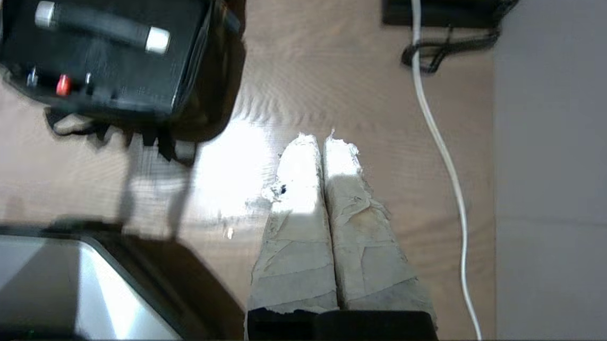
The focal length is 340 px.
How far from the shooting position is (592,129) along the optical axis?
448mm

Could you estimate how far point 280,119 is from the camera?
0.645 metres

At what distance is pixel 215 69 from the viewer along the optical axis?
548 millimetres

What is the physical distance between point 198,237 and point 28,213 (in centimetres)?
31.9

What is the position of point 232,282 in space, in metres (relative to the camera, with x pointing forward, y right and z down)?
(0.619, -0.129, 0.203)

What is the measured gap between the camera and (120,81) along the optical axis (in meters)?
0.485

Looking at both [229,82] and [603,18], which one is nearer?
[603,18]

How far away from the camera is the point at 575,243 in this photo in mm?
469

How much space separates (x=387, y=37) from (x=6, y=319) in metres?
0.709

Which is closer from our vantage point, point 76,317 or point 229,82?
point 76,317

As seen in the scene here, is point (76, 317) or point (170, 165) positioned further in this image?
point (170, 165)

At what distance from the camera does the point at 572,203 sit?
1.563 feet

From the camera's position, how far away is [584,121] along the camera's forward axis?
0.461 metres

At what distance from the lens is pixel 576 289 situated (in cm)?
46.5

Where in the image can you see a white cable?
[439, 140]

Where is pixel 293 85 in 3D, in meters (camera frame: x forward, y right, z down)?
(0.652, -0.019, -0.162)

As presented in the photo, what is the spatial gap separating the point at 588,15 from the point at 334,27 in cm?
37.9

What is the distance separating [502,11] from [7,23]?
802 millimetres
